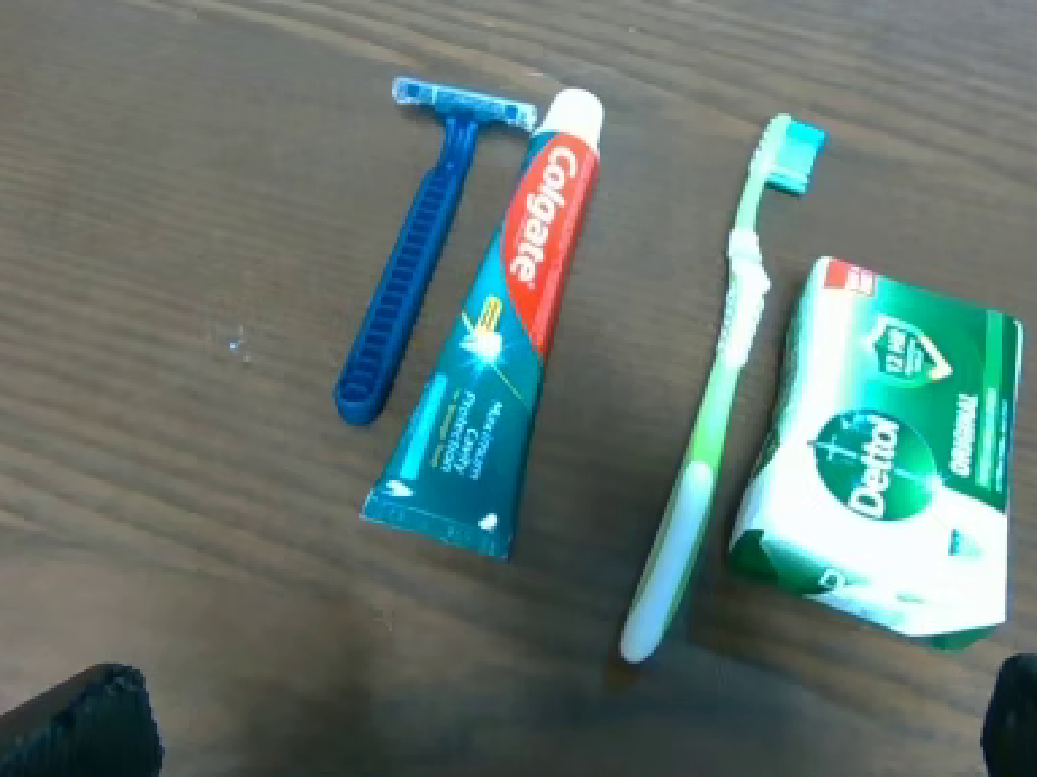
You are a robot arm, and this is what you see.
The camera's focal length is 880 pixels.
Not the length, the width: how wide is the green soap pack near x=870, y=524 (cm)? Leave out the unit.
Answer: 5.3
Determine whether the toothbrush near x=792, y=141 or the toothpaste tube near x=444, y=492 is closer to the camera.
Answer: toothpaste tube
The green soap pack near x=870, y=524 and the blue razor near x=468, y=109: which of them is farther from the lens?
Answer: blue razor
